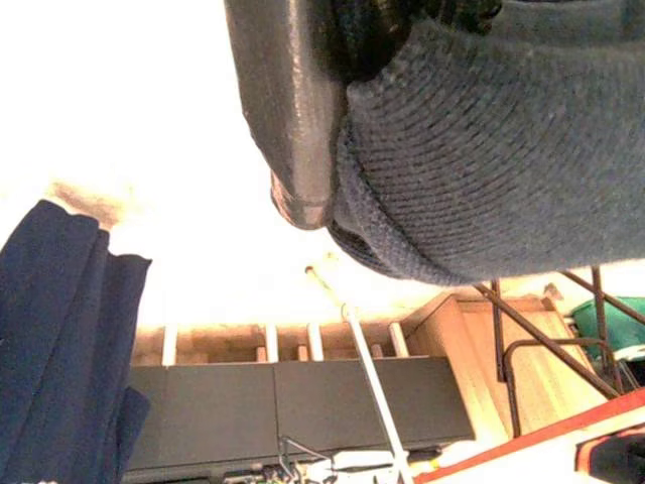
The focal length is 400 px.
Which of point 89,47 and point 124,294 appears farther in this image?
point 124,294

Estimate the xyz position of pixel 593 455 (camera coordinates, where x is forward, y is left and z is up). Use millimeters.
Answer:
(676, -456, -346)

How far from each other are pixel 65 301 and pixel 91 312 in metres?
0.062

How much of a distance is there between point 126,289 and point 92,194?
252 mm

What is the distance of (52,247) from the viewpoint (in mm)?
842

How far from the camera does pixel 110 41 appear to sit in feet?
2.360

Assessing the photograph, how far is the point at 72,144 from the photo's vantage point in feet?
2.848

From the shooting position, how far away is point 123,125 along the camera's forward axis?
85.3cm

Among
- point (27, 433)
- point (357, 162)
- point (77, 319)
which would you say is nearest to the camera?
point (357, 162)

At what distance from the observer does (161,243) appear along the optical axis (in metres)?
1.155

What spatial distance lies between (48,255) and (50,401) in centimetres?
30.0

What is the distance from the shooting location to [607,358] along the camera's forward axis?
1.097m

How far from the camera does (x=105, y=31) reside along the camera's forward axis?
704mm

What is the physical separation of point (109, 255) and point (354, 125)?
42.28 inches

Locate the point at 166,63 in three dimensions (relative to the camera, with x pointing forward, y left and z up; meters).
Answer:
(0.765, 0.302, 0.361)

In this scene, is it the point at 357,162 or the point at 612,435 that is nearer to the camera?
the point at 357,162

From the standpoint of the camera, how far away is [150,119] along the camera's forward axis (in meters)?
0.850

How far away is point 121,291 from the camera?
95.3 cm

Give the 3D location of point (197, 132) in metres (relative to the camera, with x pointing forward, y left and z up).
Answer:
(0.890, 0.282, 0.263)

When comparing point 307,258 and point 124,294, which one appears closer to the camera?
point 124,294

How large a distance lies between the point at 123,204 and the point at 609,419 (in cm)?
107.6

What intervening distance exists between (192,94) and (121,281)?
47.8cm

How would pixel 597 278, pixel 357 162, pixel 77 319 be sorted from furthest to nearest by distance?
pixel 597 278 > pixel 77 319 > pixel 357 162
